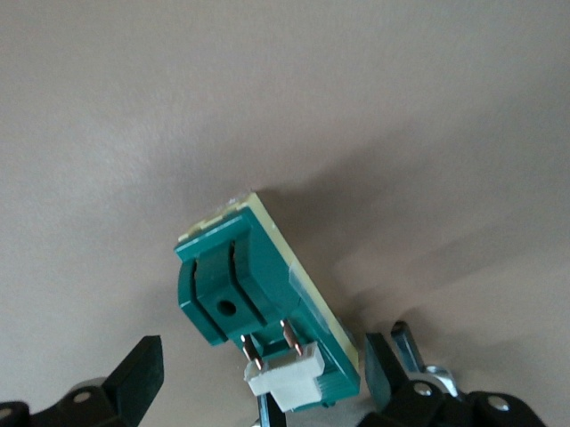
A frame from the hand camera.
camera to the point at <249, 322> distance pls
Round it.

Approximately 6 inches

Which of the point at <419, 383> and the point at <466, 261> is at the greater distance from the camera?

The point at <466, 261>

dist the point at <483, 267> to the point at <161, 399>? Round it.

Approximately 9 inches

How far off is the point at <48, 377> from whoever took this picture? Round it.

Approximately 10 inches

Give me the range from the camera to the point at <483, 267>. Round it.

Approximately 7 inches

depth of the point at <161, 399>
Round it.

Approximately 10 inches

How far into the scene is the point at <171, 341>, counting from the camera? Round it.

Approximately 9 inches

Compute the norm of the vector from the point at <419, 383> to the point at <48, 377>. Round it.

Approximately 11 inches

